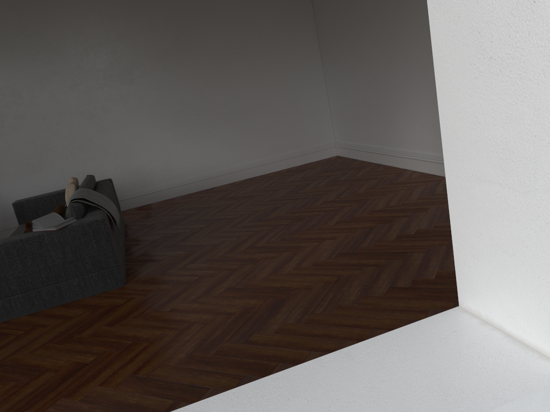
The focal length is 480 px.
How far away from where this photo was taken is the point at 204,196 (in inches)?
285

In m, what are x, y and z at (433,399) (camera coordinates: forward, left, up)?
(0.80, -0.27, -0.31)

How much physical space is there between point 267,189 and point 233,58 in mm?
2276

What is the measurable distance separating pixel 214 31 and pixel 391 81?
295 centimetres

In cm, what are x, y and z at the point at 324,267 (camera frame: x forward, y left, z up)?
(370, -38, -40)

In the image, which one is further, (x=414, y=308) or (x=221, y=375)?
(x=414, y=308)

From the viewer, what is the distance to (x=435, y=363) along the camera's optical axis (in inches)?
35.0

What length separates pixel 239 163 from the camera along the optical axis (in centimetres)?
789

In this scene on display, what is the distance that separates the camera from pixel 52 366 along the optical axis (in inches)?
120

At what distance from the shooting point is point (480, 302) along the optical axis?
990 mm

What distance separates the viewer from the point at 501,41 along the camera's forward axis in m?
0.76

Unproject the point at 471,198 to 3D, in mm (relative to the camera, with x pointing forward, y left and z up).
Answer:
(929, -384, 34)

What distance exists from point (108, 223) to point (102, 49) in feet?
12.6

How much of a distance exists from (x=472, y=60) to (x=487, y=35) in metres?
0.05

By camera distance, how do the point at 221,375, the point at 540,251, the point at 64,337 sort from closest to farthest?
1. the point at 540,251
2. the point at 221,375
3. the point at 64,337

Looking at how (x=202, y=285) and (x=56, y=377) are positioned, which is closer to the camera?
(x=56, y=377)

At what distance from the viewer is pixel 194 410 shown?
0.90m

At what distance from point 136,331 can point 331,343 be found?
4.64 feet

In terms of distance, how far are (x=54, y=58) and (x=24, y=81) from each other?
0.53 metres

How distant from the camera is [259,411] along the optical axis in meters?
0.86

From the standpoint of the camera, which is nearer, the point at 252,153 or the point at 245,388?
the point at 245,388

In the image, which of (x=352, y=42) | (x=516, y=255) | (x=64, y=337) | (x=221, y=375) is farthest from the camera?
(x=352, y=42)

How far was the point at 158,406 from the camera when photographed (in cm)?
241
